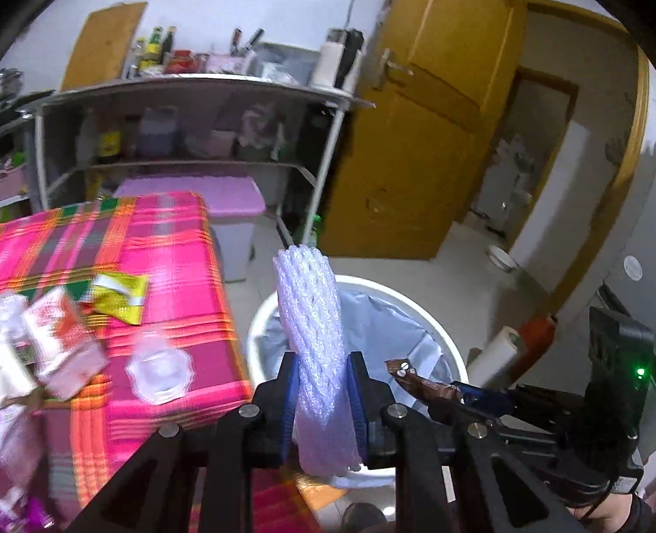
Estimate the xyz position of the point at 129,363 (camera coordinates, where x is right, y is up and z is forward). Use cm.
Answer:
(-14.2, -6.6, 14.2)

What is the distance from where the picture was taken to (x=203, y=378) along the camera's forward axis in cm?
15.7

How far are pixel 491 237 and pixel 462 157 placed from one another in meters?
1.945

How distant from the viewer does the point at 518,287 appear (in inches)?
70.47

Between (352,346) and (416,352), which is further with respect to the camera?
(352,346)

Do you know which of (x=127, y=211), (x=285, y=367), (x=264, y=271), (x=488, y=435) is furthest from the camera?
(x=264, y=271)

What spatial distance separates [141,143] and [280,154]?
23.35 inches

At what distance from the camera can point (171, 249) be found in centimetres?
25.6

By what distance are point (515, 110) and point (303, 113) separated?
2785 millimetres

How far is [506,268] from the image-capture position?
1.913 m

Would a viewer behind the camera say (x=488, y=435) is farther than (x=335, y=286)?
No

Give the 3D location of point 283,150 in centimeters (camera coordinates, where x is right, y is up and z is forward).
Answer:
(-18.8, 49.9, 105.4)

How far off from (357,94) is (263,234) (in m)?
0.800

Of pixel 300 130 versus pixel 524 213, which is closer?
pixel 300 130

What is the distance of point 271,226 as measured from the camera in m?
1.396

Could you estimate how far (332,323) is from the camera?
12.0 centimetres

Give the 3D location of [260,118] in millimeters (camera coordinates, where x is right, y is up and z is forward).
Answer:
(-246, 559, 862)

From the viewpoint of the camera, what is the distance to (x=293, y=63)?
2.560ft

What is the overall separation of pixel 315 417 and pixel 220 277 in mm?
188

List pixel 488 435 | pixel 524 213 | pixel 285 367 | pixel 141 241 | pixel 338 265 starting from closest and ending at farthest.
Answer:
pixel 488 435, pixel 285 367, pixel 141 241, pixel 338 265, pixel 524 213

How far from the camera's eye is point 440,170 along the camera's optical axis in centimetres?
120.3

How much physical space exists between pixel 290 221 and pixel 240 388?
3.800 feet

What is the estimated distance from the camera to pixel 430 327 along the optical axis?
1.053 feet
